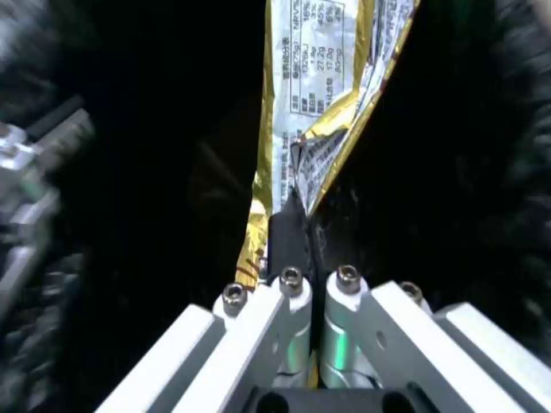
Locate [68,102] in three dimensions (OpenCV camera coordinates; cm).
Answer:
(-10.8, -4.1, 14.4)

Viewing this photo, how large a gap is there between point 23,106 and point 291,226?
127 mm

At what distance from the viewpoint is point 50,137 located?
0.130m

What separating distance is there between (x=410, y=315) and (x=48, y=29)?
17.2cm

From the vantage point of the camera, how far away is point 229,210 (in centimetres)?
27.4

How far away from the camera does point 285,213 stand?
120 millimetres

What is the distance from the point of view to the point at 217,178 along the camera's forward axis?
0.273 m

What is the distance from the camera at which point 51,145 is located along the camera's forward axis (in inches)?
5.08

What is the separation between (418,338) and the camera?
2.50 inches

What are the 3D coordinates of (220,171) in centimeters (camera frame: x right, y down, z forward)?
(-5.4, -2.6, 27.4)

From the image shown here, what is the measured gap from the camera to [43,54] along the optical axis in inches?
5.11

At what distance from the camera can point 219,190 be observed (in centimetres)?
27.4

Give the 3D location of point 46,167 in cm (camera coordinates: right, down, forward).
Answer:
(-10.6, -1.4, 12.7)

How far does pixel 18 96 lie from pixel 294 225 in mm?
129

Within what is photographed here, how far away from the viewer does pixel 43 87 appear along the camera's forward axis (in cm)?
13.2

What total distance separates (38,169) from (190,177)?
14.3cm
